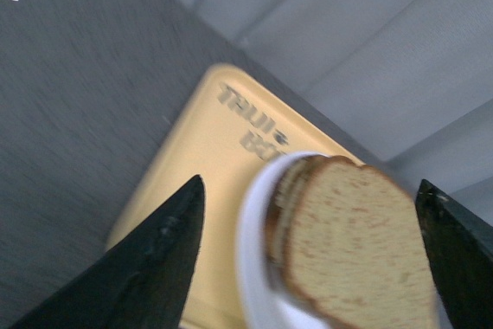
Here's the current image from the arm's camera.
the plate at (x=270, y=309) lateral offset from jaws - 1.4 centimetres left
distance camera to the plate - 22.3 centimetres
up/down move to align with the plate (tool frame) - 14.8 centimetres down
